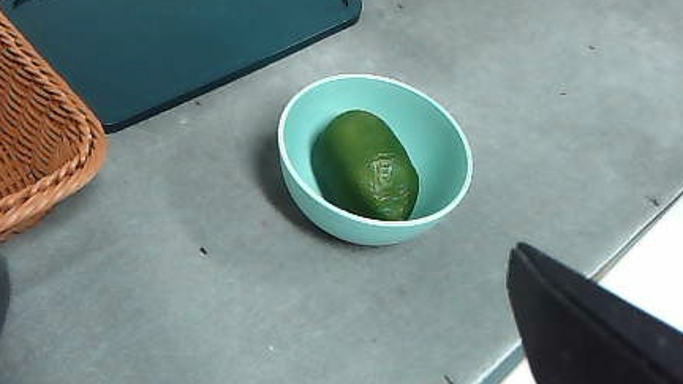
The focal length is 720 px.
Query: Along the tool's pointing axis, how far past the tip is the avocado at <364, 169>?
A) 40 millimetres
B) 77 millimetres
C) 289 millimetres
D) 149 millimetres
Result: C
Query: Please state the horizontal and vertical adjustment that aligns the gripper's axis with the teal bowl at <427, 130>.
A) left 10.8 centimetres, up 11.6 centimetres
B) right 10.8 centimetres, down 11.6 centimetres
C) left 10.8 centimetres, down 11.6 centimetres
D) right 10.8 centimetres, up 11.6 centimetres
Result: B
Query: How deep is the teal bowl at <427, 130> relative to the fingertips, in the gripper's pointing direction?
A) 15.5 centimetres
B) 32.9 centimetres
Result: B
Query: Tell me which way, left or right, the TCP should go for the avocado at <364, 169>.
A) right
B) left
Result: A
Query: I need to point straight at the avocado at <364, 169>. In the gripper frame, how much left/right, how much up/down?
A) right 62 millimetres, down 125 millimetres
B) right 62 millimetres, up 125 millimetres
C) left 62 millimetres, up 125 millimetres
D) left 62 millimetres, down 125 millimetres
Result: A
